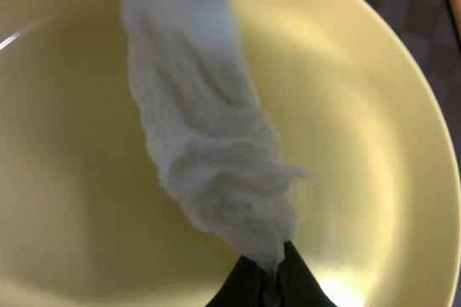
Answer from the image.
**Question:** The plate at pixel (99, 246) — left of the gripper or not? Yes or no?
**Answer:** yes

